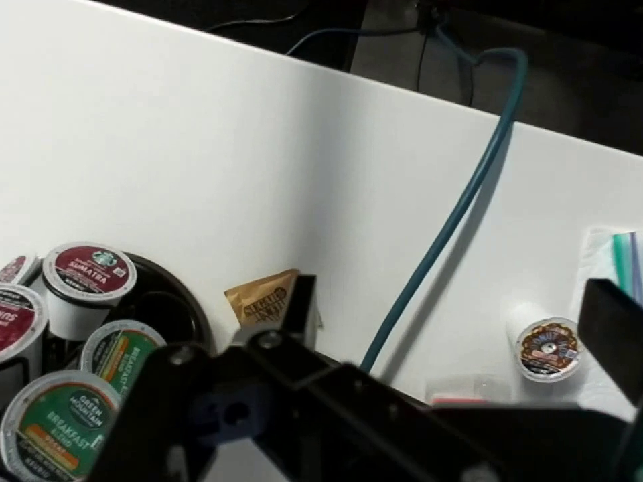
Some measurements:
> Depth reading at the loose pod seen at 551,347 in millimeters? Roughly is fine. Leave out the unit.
324
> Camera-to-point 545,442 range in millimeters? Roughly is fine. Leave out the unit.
84
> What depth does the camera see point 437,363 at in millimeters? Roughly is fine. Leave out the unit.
378
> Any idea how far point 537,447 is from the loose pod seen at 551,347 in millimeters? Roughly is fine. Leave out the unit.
271
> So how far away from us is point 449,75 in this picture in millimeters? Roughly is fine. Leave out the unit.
1160
